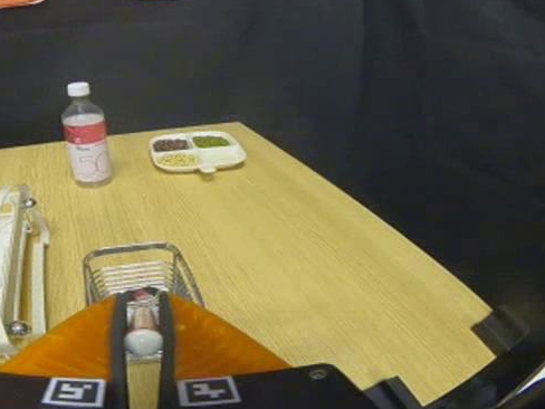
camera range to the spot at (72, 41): 52cm
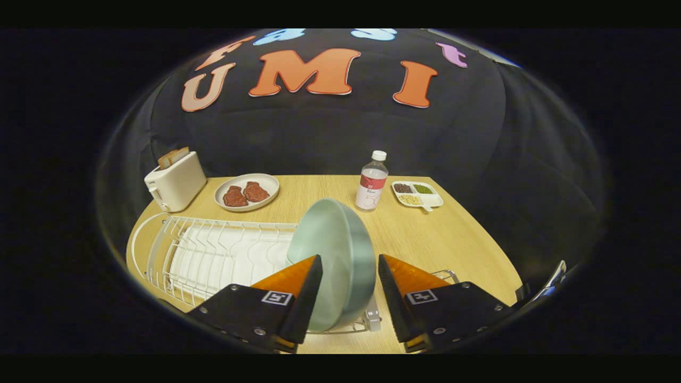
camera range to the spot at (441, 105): 47cm
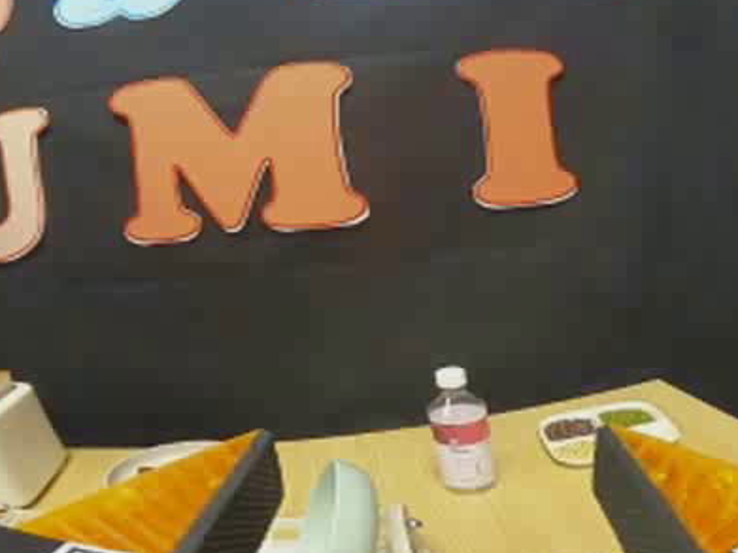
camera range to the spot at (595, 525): 50cm
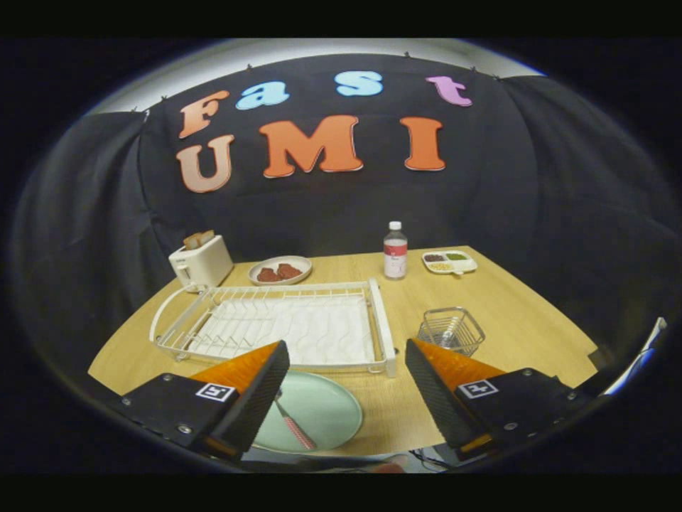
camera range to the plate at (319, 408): 25cm
